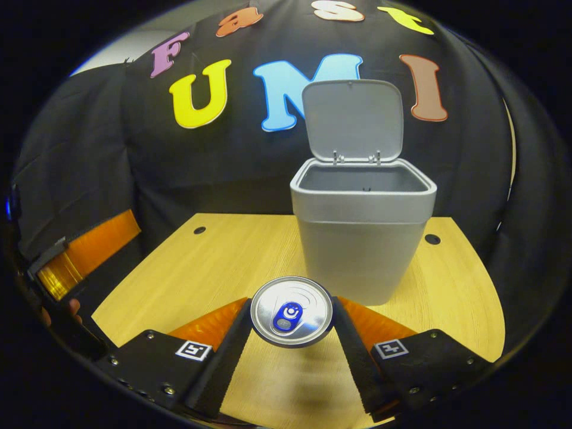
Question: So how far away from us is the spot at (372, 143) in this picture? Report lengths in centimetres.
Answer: 32.5cm

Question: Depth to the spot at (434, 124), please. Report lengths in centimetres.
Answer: 39.4cm

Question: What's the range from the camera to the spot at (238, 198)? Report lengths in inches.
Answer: 29.4in

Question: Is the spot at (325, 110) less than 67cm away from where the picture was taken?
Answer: yes

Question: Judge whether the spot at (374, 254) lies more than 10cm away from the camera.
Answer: yes

